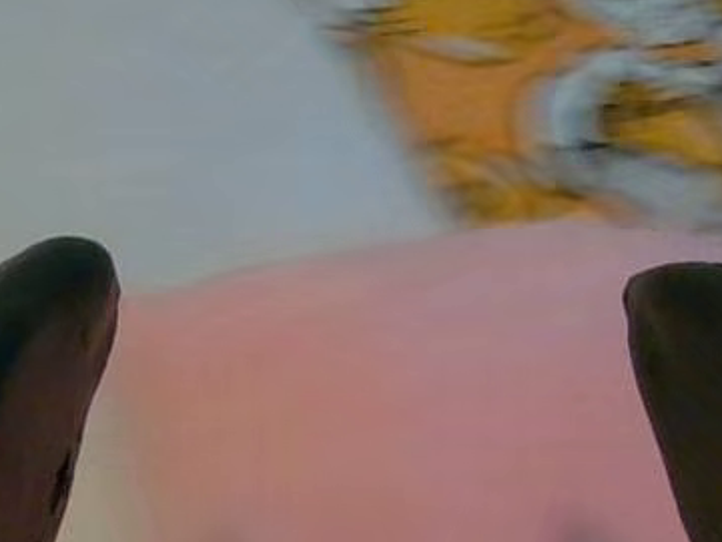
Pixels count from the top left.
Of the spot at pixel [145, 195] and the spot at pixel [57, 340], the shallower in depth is the spot at pixel [57, 340].
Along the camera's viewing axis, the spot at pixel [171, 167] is 47.0 centimeters out.
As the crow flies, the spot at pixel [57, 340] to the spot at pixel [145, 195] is 38.2 centimeters.
